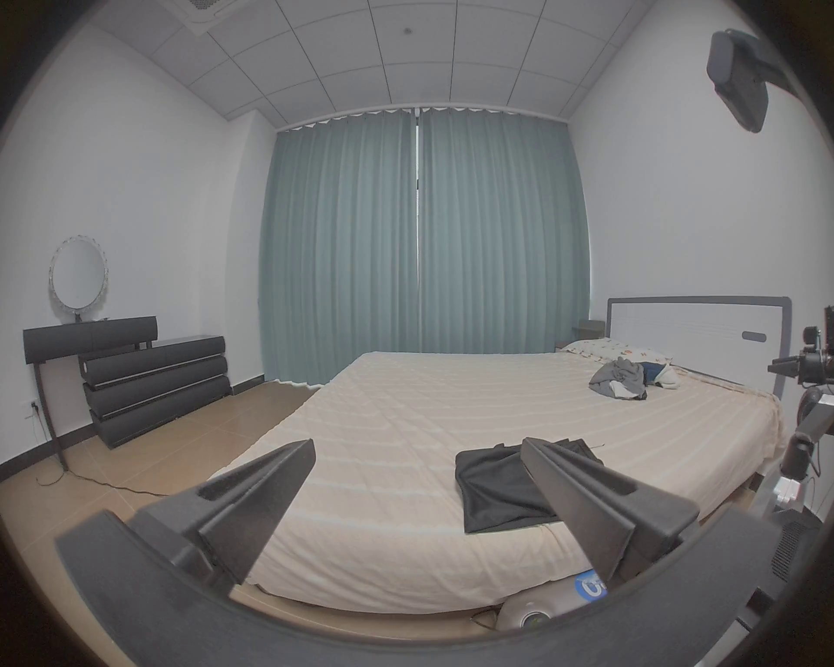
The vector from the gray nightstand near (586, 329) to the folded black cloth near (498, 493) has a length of 83.1 in.
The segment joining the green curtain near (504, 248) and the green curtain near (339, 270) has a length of 59.1 in.
